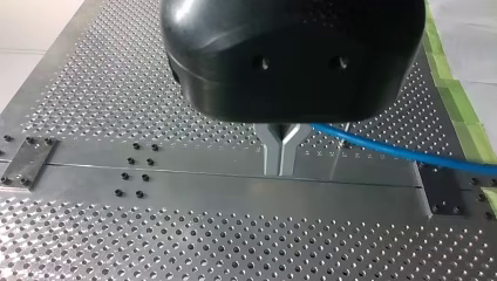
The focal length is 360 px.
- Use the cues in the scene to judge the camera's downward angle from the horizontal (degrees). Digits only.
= 48
